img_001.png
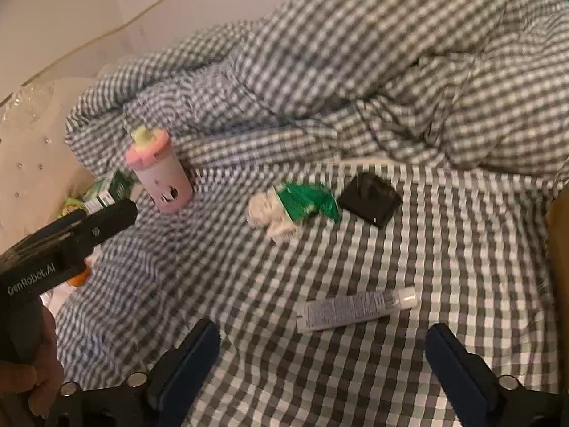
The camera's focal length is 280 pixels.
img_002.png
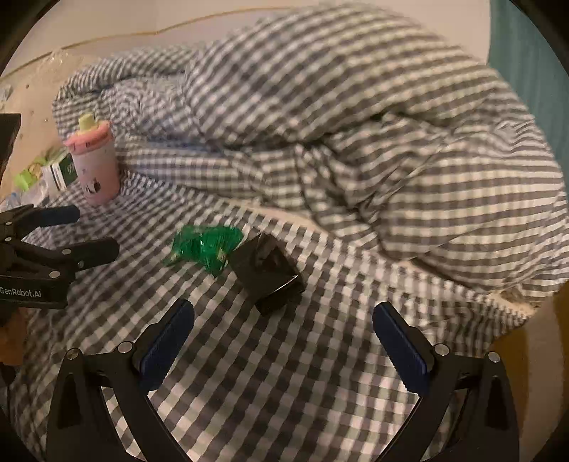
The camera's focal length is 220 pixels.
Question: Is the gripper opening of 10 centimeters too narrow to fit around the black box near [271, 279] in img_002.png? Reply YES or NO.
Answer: NO

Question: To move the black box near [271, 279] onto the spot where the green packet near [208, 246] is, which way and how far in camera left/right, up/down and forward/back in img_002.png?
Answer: left by 6.2 centimeters, up by 2.7 centimeters, forward by 2.4 centimeters

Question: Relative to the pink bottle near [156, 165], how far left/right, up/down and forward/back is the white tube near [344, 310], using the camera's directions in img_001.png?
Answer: right by 28.5 centimeters, down by 18.8 centimeters, back by 11.3 centimeters

